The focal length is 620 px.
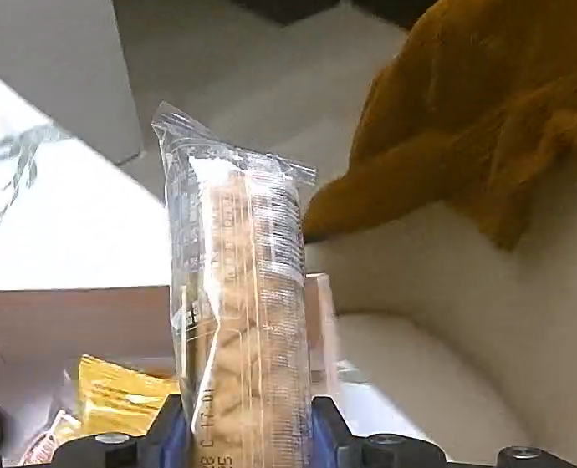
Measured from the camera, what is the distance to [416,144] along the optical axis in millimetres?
606

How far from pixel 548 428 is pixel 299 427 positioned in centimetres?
52.4

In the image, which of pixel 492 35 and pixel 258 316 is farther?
pixel 492 35

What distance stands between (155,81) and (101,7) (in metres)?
0.621

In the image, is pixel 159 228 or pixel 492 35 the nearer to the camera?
pixel 159 228

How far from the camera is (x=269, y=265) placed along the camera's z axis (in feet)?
0.484

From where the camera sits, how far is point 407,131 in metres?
0.617

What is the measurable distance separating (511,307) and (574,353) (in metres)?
0.088

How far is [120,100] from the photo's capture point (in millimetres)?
1535

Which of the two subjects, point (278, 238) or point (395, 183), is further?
point (395, 183)

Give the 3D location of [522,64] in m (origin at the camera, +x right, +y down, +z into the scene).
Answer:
(0.210, -0.152, 0.517)

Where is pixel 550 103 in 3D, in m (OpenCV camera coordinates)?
(0.226, -0.113, 0.495)

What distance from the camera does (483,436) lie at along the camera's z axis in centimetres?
59.6

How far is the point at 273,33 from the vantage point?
2.165 m

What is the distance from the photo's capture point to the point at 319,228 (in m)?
0.694

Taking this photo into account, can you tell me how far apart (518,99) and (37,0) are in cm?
111.7

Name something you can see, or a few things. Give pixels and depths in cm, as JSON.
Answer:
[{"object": "biscuit pack", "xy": [248, 301], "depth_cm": 14.2}, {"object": "pink box", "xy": [38, 322], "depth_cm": 30.7}]

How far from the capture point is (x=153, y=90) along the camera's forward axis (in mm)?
1934
